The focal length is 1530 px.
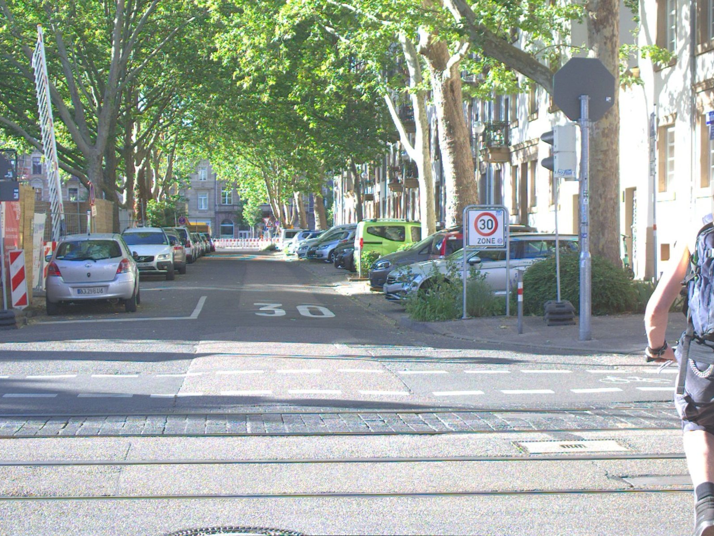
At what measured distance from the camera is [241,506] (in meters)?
8.67

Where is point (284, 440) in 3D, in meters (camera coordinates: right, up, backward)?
(-0.56, -1.32, -11.81)

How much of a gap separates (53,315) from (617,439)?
18.3 meters

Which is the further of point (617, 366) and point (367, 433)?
point (617, 366)

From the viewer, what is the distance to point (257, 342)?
69.8 ft

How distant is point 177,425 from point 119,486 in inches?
129

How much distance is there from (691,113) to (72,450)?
2710 cm

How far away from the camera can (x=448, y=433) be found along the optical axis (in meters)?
12.2

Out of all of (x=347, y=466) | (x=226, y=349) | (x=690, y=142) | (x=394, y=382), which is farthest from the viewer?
(x=690, y=142)

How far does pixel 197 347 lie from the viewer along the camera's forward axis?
20.7 meters

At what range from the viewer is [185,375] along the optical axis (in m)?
16.9

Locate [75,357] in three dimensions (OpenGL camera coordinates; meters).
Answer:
(-3.52, -1.11, -19.10)

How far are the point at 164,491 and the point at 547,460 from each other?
287 centimetres

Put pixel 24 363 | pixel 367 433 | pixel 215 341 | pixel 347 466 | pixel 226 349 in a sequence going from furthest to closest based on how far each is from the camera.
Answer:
1. pixel 215 341
2. pixel 226 349
3. pixel 24 363
4. pixel 367 433
5. pixel 347 466

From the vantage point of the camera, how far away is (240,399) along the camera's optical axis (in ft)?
47.8

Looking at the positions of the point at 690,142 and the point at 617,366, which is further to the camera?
the point at 690,142

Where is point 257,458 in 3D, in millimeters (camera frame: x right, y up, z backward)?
(-690, -1317, -10617)

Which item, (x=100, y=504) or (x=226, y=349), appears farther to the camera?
(x=226, y=349)

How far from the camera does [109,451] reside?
1097 cm

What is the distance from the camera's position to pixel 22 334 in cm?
2334

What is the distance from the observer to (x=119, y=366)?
17943mm

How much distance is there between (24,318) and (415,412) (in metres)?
12.9

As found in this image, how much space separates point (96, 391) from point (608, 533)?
841 cm
